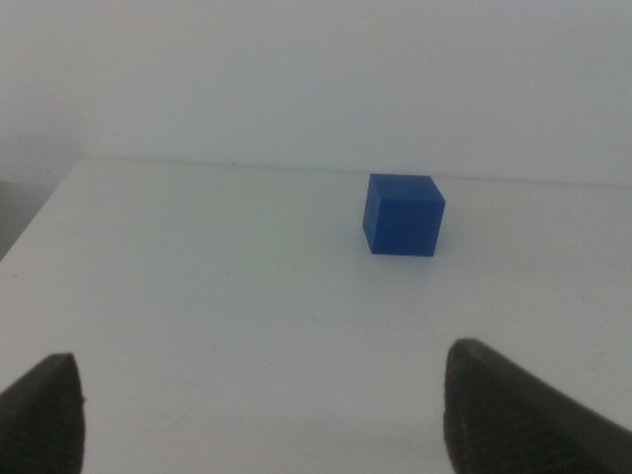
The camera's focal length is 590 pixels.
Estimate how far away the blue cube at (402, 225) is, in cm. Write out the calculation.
Actual size: about 6.6 cm
Opposite edges: (401, 255), (405, 176)
Apparent size = sqrt((405 - 401)^2 + (255 - 176)^2) = 79 px
Distance from the camera = focal length * actual size / apparent size = 590 * 6.6 / 79 = 49.3 cm
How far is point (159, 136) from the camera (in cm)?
63.5
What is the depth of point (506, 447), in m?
0.093
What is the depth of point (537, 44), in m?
0.561
